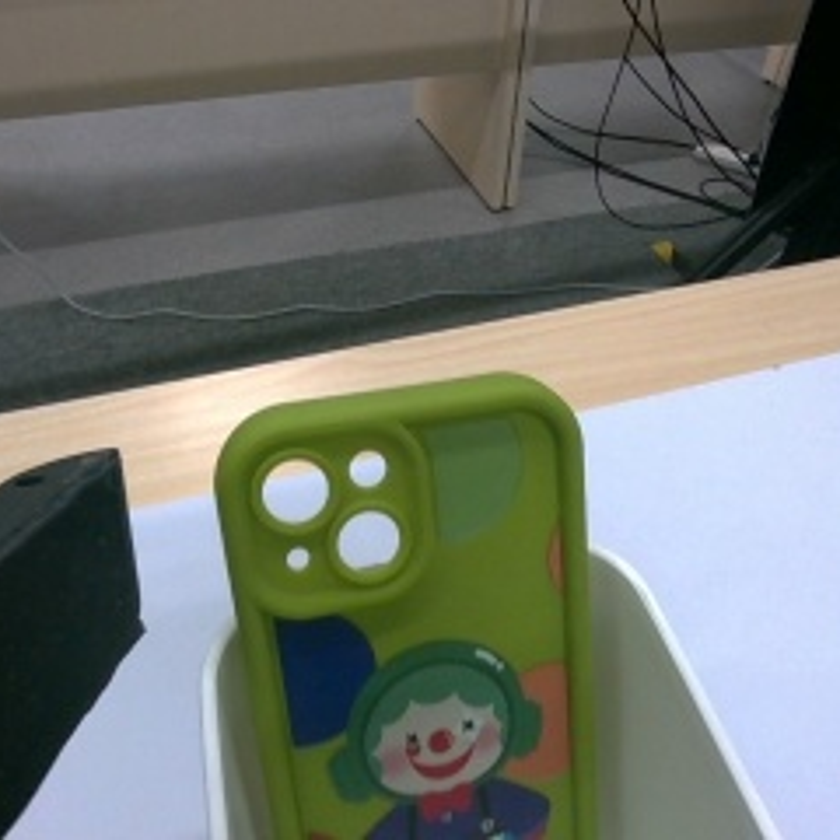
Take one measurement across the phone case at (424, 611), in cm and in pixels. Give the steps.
Real size: about 7.5 cm
Endpoints: (240, 618), (586, 605)
Size in pixels = sqrt((586 - 240)^2 + (618 - 605)^2) = 346 px
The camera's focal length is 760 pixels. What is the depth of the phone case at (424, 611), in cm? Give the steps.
Distance from the camera = focal length * real size / size in pixels = 760 * 7.5 / 346 = 16.5 cm
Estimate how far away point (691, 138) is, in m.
2.058
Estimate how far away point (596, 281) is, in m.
1.607
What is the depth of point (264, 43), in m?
1.392
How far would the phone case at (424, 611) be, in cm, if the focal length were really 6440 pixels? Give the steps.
Distance from the camera = focal length * real size / size in pixels = 6440 * 7.5 / 346 = 139.6 cm
